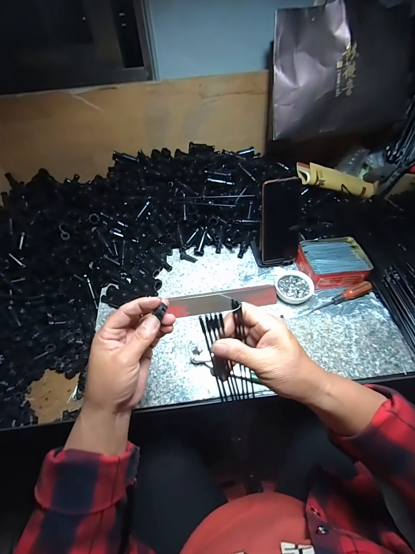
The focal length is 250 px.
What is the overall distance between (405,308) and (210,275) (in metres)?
0.375

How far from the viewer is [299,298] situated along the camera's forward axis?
49.2 cm

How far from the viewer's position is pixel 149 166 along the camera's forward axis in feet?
2.187

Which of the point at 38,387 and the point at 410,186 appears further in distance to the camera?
the point at 410,186

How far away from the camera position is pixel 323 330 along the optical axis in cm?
46.7

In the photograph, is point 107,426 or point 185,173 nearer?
point 107,426

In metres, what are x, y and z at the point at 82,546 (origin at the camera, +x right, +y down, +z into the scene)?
(-0.117, 0.251, 0.220)

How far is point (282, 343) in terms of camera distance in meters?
0.251

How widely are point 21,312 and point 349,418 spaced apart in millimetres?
556

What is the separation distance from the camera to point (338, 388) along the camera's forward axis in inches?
10.24

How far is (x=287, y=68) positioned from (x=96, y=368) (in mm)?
656

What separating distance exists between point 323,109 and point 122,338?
2.052 feet

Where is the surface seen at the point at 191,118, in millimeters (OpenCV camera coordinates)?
(-40, -395, 643)

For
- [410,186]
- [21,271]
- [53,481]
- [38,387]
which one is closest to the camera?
[53,481]

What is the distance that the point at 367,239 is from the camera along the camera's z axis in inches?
22.27

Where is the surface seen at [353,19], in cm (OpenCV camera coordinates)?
(28.0, -49.4, 51.2)

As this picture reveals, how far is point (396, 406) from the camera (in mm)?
255

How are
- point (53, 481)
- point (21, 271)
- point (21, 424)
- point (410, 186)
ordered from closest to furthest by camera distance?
point (53, 481)
point (21, 424)
point (21, 271)
point (410, 186)

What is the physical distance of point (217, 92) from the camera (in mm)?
611

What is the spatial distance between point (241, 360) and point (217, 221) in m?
0.424

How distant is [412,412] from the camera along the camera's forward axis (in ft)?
0.856

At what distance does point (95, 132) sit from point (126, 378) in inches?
25.18

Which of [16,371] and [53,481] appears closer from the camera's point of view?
[53,481]
